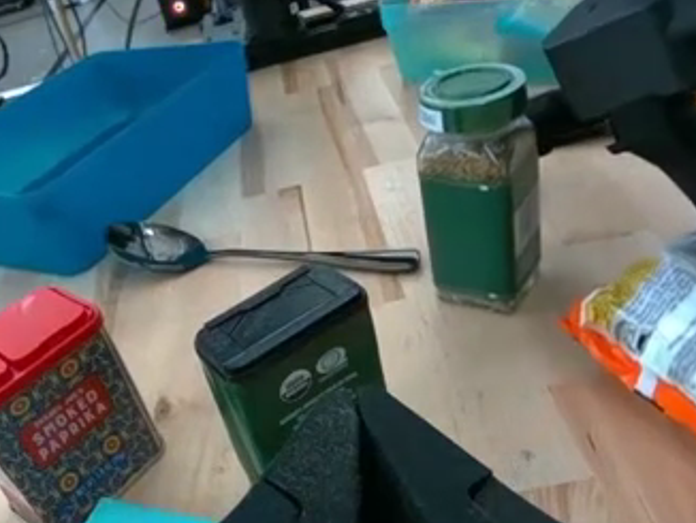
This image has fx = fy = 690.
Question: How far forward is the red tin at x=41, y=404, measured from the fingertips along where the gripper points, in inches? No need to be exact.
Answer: 5 in

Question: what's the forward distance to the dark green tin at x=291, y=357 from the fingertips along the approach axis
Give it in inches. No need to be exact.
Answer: 4 in

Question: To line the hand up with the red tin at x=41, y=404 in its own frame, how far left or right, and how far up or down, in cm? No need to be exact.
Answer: 10 cm to the left; 7 cm down

